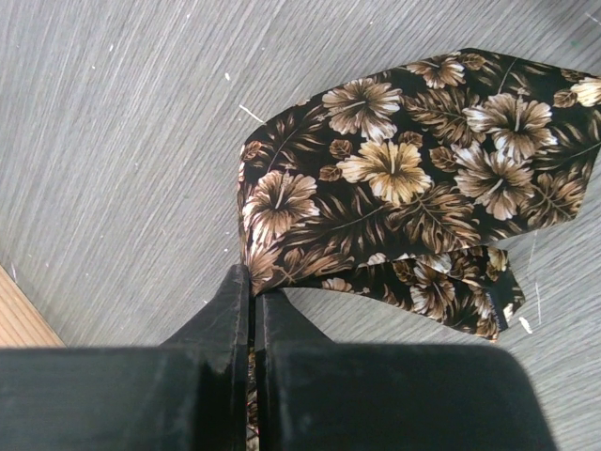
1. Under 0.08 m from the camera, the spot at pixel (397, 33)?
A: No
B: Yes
A
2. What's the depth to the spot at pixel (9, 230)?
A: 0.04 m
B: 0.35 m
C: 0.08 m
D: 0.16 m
B
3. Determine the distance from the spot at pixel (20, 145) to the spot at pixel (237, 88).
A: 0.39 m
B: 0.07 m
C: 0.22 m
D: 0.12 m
C
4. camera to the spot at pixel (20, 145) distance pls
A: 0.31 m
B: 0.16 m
A
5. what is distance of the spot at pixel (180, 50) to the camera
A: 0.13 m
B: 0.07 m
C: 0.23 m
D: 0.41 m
C
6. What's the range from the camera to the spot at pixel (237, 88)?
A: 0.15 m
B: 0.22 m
B
